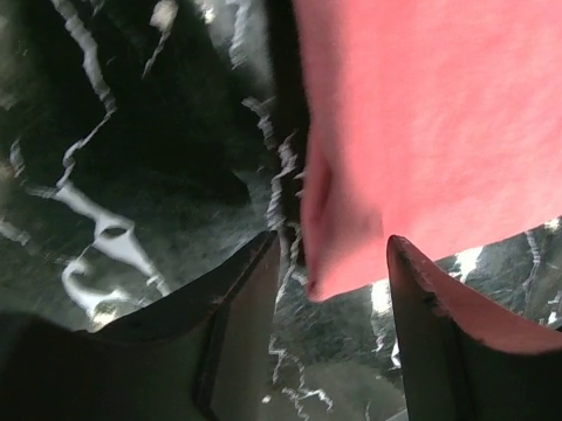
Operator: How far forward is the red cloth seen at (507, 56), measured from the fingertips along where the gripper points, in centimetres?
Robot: Counting only the direction the gripper points, the red cloth seen at (507, 56) is ahead of the jaw tips by 5.3cm.
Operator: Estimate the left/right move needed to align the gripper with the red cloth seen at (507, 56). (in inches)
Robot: The left/right displacement of the red cloth seen at (507, 56) relative to the tool tip is 2.3in to the right.
